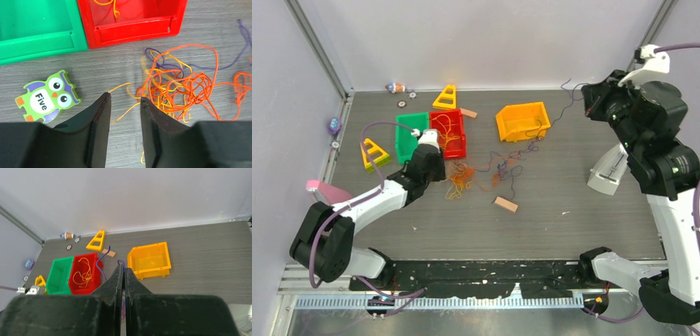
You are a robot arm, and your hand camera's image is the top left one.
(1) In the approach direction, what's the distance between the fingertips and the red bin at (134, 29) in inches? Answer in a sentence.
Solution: That'd be 3.5 inches.
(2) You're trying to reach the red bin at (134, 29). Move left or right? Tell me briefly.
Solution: Right, I think.
